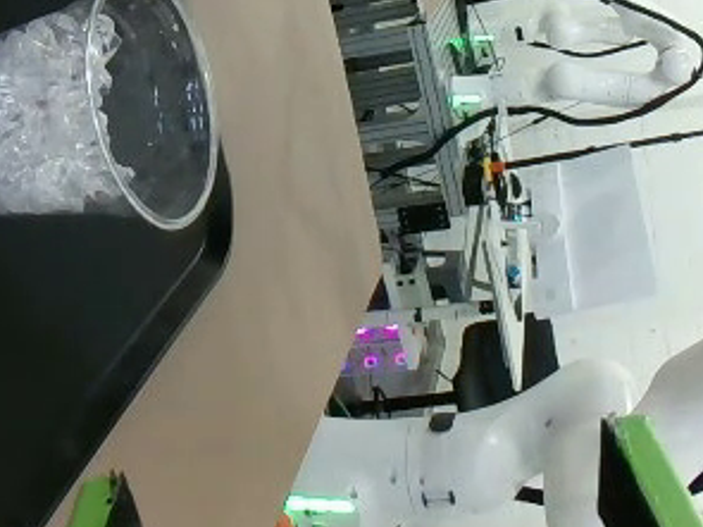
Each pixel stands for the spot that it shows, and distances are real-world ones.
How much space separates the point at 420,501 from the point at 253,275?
1.211 feet

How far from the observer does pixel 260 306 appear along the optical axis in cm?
63.4

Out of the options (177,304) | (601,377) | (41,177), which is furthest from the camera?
(601,377)

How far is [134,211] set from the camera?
0.286m

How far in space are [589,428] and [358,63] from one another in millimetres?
2353

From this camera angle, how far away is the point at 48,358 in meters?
0.385

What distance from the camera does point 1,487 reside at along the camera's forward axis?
0.340 metres

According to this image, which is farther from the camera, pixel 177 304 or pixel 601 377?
pixel 601 377

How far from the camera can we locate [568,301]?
7.937ft

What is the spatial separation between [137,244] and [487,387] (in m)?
2.893

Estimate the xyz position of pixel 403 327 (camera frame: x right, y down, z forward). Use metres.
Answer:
(0.173, 0.215, 2.840)

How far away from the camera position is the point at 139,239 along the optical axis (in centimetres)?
47.3

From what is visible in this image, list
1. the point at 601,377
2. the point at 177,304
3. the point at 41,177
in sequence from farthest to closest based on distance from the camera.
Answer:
the point at 601,377, the point at 177,304, the point at 41,177

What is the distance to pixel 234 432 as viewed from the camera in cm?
56.9

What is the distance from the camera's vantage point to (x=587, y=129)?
3.299 metres

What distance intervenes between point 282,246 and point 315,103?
7.48 inches

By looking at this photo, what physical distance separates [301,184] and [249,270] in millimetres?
152

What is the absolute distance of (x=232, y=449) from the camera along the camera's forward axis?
1.860 ft

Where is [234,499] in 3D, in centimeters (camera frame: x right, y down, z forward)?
(-7.9, 15.9, 56.1)

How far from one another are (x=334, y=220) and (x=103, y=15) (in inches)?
21.75

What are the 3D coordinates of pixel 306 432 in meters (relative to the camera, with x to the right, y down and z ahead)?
(-0.038, 0.141, 0.705)

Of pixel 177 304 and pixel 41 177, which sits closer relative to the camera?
pixel 41 177
